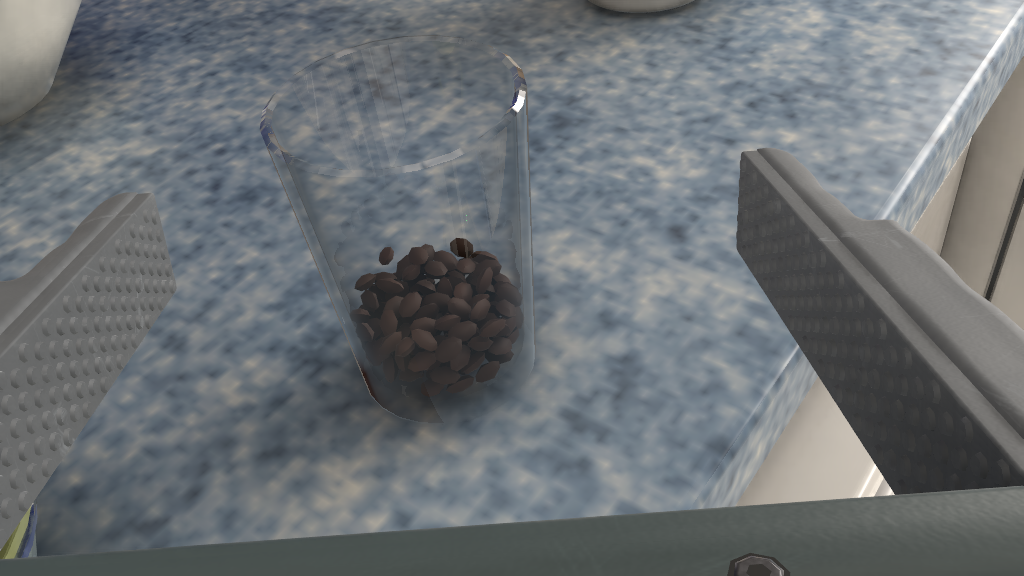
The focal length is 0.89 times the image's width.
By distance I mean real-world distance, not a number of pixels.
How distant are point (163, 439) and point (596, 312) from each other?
0.493 ft

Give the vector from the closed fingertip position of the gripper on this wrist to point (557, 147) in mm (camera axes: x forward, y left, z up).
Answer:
(193, -33, 46)

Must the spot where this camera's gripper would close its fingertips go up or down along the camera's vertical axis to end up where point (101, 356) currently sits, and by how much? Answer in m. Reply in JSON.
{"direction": "down", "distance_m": 0.028}

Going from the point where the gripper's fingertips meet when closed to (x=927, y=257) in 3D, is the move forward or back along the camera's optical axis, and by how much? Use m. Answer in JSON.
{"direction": "back", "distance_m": 0.061}

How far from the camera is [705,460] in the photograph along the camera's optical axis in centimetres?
27.0

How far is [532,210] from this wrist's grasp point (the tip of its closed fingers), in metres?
0.163

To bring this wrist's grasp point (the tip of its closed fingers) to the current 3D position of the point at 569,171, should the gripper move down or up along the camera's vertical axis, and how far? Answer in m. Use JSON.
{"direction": "up", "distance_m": 0.034}

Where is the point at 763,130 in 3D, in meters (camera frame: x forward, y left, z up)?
(0.393, -0.108, 0.068)

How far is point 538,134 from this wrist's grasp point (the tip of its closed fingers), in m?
0.211

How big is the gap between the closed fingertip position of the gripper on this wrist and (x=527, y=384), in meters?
0.105

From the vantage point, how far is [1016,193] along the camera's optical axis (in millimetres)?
631

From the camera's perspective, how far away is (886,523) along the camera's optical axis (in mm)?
76

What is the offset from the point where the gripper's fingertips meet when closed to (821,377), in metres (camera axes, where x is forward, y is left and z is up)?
(-0.048, -0.067, -0.031)

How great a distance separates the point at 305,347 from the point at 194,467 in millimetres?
57

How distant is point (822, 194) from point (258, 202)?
0.907ft

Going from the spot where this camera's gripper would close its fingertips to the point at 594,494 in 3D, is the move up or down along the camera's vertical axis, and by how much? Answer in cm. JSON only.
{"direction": "down", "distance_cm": 7.5}

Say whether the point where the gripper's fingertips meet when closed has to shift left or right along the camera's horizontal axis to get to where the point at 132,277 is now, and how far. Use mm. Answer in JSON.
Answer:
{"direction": "left", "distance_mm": 64}

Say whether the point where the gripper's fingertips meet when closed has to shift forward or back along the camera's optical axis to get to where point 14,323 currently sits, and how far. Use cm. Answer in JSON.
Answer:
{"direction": "back", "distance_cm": 6.1}

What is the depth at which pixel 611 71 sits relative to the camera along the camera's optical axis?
0.444m

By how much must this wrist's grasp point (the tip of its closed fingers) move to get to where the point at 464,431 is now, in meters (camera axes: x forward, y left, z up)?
(0.080, 0.001, -0.060)
